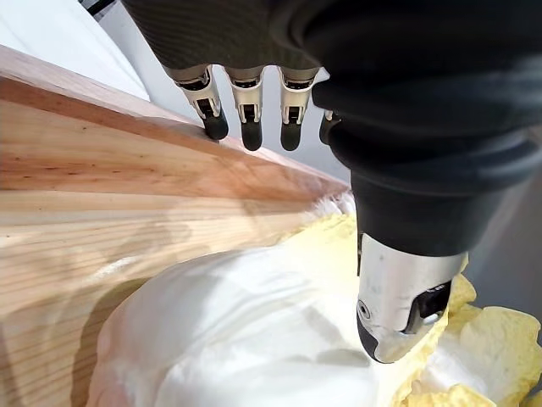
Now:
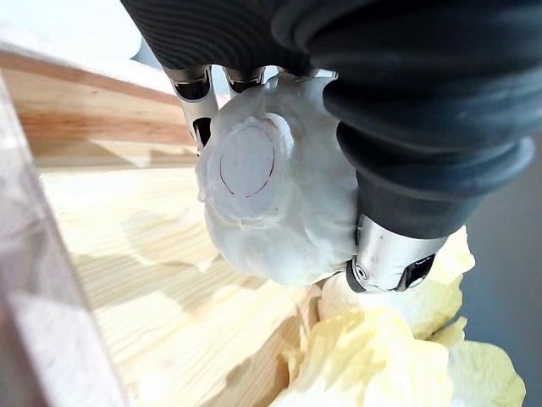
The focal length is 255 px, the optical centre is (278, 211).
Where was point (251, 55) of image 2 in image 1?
on the gripper
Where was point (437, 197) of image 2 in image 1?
on the gripper
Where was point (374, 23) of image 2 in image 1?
on the gripper
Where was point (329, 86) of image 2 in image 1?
on the gripper
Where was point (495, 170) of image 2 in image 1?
on the gripper
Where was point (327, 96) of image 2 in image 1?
on the gripper
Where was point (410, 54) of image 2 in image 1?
on the gripper
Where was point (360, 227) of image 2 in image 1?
on the gripper
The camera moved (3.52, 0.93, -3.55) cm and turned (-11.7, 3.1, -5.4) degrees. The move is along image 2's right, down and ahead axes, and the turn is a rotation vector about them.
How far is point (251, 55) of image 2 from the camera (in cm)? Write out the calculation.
Same point in image 1: it moves with the camera, so can't triangulate
Depth ≈ 8.7 cm
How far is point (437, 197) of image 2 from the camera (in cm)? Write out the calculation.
Same point in image 1: it moves with the camera, so can't triangulate
Depth ≈ 5.7 cm
